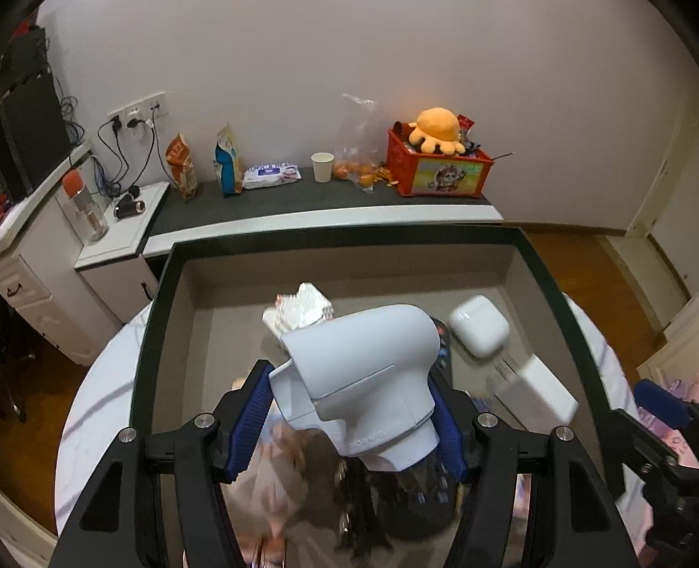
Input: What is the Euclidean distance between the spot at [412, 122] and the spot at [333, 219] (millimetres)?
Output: 507
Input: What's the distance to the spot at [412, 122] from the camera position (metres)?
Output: 0.889
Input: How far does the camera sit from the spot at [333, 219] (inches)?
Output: 30.8
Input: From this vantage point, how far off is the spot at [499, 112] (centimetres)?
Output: 87.2
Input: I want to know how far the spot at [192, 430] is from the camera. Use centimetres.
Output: 6.4
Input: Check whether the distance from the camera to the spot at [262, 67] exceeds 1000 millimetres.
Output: no
